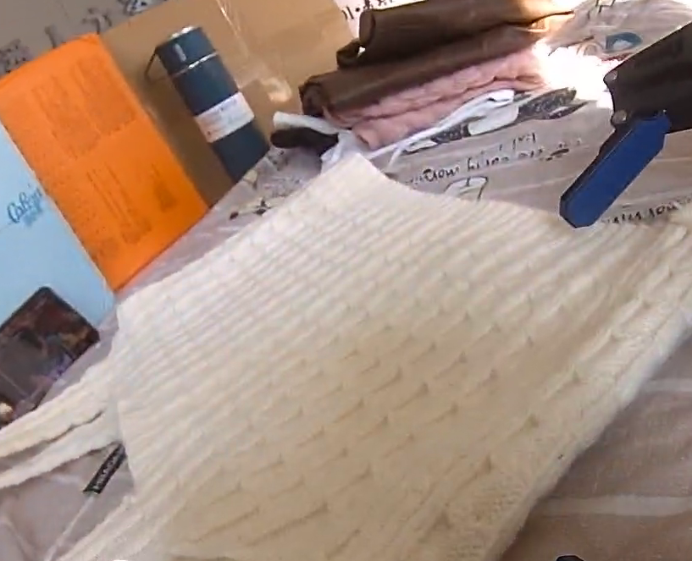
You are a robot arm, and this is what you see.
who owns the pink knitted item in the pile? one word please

unknown

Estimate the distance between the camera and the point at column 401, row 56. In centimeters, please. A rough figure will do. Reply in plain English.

The depth is 53cm.

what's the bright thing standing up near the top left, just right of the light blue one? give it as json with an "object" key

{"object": "orange book or folder"}

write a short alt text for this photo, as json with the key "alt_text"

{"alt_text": "a cream knitted garment spread out on a printed sheet, with folded clothes and other items behind it"}

